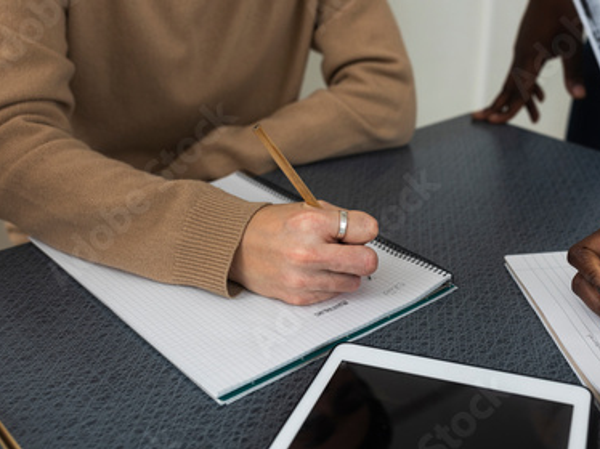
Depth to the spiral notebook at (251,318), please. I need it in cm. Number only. 58.3
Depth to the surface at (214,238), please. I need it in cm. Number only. 61.4
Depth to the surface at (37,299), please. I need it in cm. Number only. 61.7
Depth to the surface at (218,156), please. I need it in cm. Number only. 82.8
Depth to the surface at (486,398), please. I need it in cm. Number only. 49.6
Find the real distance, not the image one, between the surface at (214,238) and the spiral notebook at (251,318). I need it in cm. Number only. 7.3
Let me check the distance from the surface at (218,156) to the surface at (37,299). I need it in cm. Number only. 26.9
